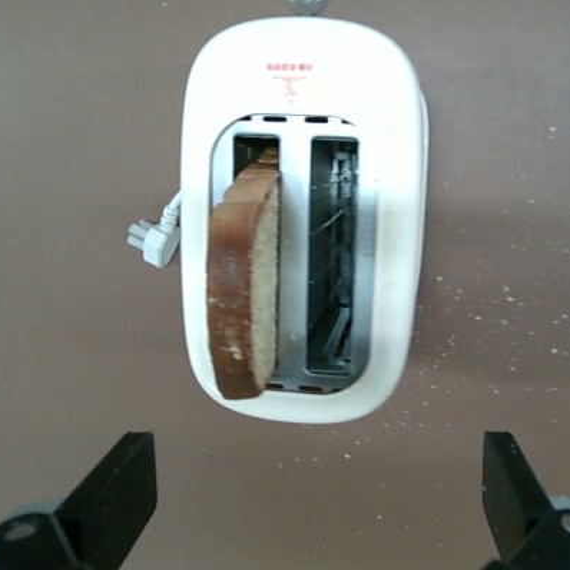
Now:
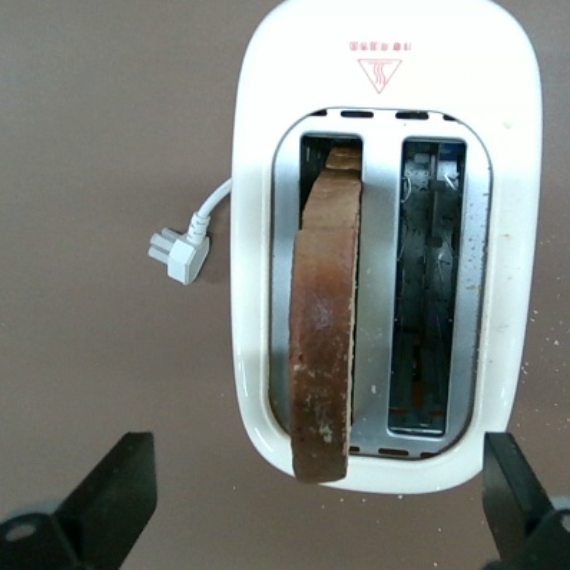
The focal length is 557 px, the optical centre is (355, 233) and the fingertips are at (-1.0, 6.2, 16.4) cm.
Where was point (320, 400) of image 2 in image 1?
[229, 325]
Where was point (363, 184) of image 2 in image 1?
[280, 173]
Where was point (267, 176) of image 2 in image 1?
[206, 168]
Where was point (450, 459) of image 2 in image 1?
[354, 392]
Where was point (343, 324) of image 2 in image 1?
[245, 268]
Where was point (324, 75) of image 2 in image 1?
[248, 88]
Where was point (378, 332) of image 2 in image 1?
[296, 292]
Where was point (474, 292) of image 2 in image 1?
[369, 258]
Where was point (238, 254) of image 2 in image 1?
[185, 229]
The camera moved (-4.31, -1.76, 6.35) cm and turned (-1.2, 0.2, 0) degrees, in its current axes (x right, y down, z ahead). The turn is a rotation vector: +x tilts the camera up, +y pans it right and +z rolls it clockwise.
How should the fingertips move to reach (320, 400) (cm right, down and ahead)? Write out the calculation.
In image 1: (229, 325)
Lens distortion: small
With the camera's turn undone = (229, 325) rotated by (1.2, -0.2, 0) degrees = (227, 313)
Shift in x = 227 - 320 = -93 px
Pixels from centre = 227 - 355 = -128 px
Depth = (focal length * move right - pixels from centre * move ahead) / shift = (557 * (-4.31) - (-128) * 6.35) / (-93) = (-2400.67 - (-812.8)) / (-93) = -1587.87 / (-93) = 17.1 cm
Right of the camera = (x - centre x) * depth / focal length = (320 - 355) * 17.1 / 557 = -1.1 cm
Down from the camera = (y - centre y) * depth / focal length = (400 - 233) * 17.1 / 557 = 5.1 cm
Offset = (right, down, depth) - fingertips = (-1.1, 5.1, 17.1) - (-1.0, 6.2, 16.4) = (-0.1, -1.1, 0.7) cm
Between the fingers? maybe
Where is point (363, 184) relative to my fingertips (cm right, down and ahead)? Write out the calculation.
In image 1: (280, 173)
Lens distortion: small
With the camera's turn undone = (280, 173) rotated by (1.2, -0.2, 0) degrees = (278, 161)
Shift in x = 278 - 363 = -85 px
Pixels from centre = 278 - 355 = -77 px
Depth = (focal length * move right - pixels from centre * move ahead) / shift = (557 * (-4.31) - (-77) * 6.35) / (-85) = (-2400.67 - (-488.95)) / (-85) = -1911.72 / (-85) = 22.5 cm
Right of the camera = (x - centre x) * depth / focal length = (363 - 355) * 22.5 / 557 = 0.3 cm
Down from the camera = (y - centre y) * depth / focal length = (184 - 233) * 22.5 / 557 = -2.0 cm
Offset = (right, down, depth) - fingertips = (0.3, -2.0, 22.5) - (-1.0, 6.2, 16.4) = (1.3, -8.2, 6.1) cm
Between the fingers? no
